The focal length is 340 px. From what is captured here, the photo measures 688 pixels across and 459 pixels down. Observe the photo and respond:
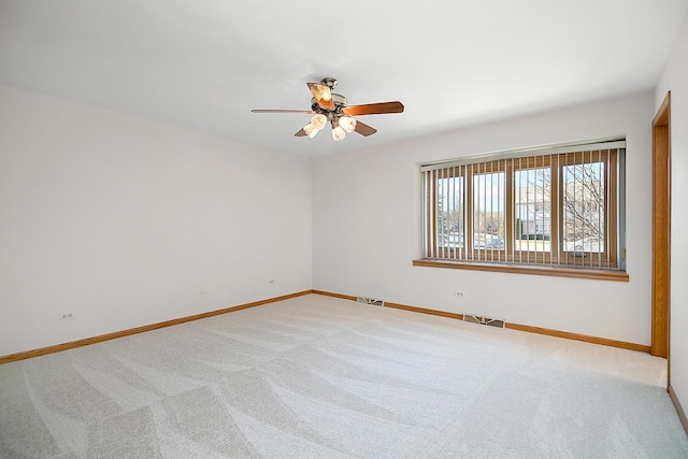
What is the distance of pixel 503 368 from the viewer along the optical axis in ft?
9.74

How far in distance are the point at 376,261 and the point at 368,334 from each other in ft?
5.59

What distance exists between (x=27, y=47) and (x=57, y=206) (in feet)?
5.16

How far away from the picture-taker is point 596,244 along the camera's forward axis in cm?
371

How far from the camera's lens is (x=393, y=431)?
2070 mm

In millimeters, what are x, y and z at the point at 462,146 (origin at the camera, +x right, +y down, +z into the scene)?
(1592, -1110, 4516)

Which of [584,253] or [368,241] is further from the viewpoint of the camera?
[368,241]

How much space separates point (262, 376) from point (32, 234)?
2.66 meters

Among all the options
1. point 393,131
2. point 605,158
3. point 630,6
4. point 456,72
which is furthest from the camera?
point 393,131

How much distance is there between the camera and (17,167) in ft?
10.5

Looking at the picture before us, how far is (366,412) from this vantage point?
7.49 ft

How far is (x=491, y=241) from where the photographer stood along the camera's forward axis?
4473mm

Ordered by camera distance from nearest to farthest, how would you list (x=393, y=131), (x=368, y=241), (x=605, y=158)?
(x=605, y=158), (x=393, y=131), (x=368, y=241)

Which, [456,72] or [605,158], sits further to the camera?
[605,158]

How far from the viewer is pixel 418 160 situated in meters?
4.94

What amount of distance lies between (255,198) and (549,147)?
4086 mm

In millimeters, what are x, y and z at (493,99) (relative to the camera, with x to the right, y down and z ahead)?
(1535, -1331, 3447)

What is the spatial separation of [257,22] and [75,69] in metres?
1.80

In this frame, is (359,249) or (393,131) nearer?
(393,131)

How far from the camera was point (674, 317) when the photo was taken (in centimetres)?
239

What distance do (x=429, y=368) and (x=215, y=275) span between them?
324 centimetres

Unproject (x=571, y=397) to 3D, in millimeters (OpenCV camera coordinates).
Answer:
(1658, 1223, 2457)

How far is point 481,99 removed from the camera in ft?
11.3
